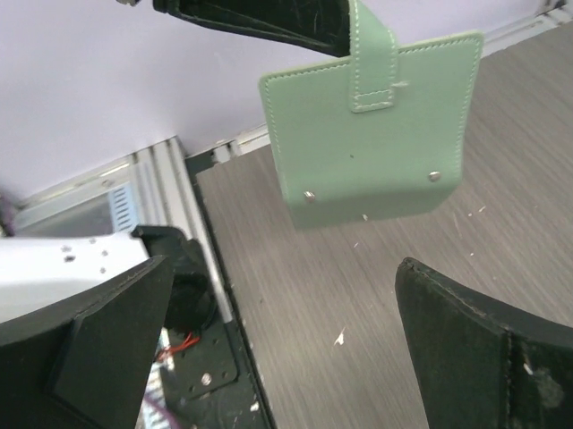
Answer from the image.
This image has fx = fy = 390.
Q: What's nearer the camera in this picture, point (x=297, y=79) or point (x=533, y=147)?
A: point (x=297, y=79)
Q: What's nearer the camera in this picture, point (x=88, y=119) or point (x=546, y=227)?
A: point (x=546, y=227)
Q: What's nearer the camera in this picture, point (x=196, y=46) or point (x=364, y=326)?
A: point (x=364, y=326)
Q: i need the depth for point (x=123, y=177)
I need it in inches.
A: approximately 25 inches
Q: Kindly provide the distance between point (x=88, y=119) and point (x=123, y=177). I need it in inches.
A: approximately 4 inches
